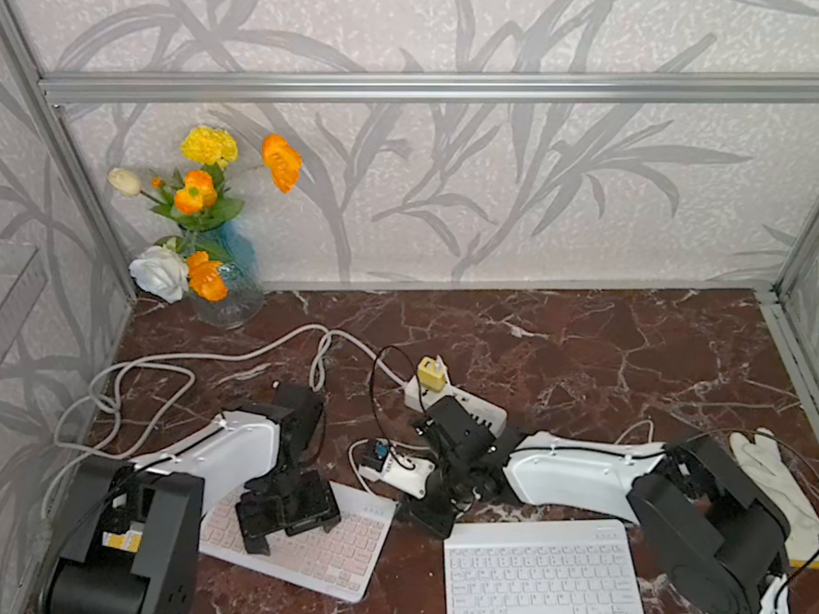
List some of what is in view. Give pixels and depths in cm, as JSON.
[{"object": "flower bouquet in vase", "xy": [207, 261], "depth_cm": 90.4}, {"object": "power strip white cord", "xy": [302, 327], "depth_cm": 116.3}]
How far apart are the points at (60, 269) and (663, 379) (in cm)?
96.4
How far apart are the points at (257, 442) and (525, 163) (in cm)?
65.8
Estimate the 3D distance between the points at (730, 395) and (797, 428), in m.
0.10
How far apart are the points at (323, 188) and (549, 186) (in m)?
0.37
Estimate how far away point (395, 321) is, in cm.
119.0
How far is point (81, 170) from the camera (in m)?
1.05
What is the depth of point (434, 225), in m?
1.18
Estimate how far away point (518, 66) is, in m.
0.97
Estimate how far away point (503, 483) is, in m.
0.72
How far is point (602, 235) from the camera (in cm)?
120.4
